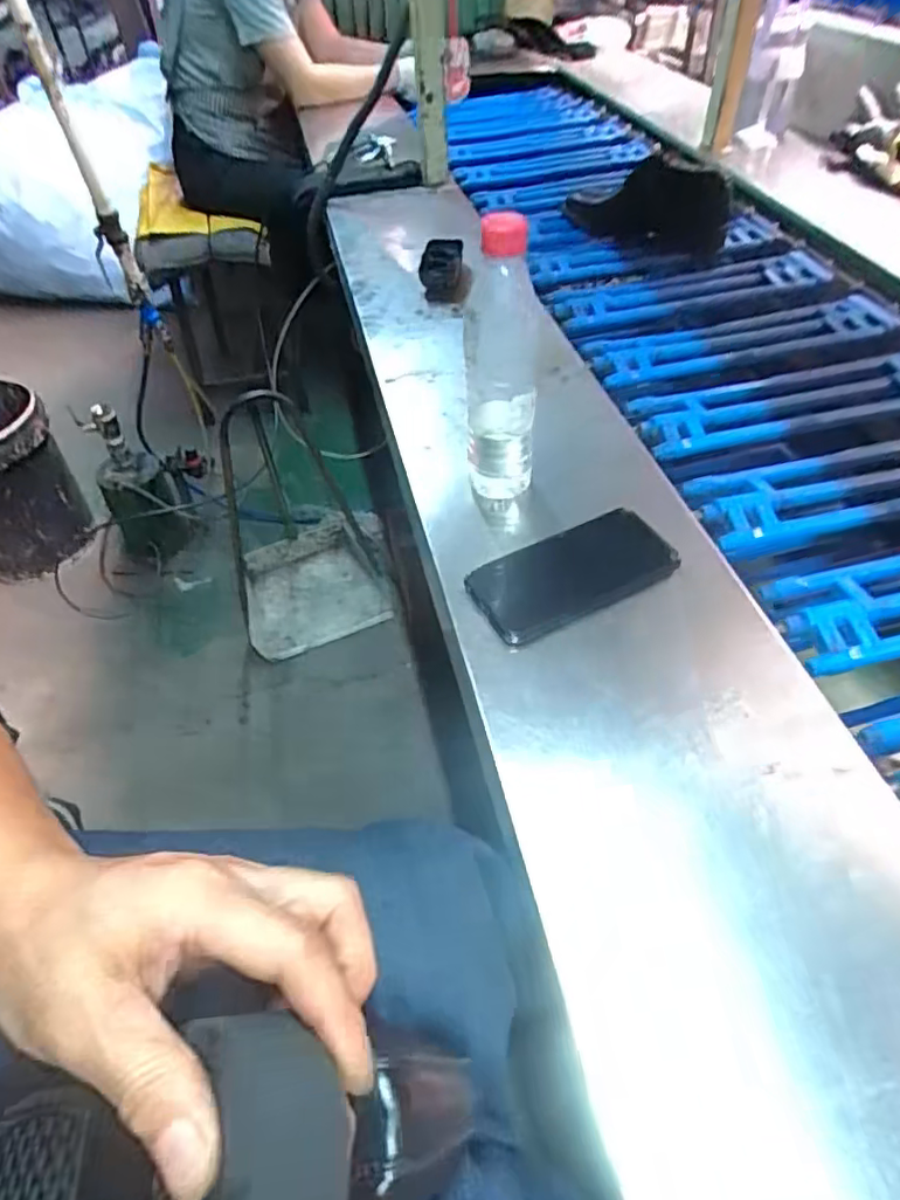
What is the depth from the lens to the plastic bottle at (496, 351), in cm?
55.7
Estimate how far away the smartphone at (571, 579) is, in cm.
54.5
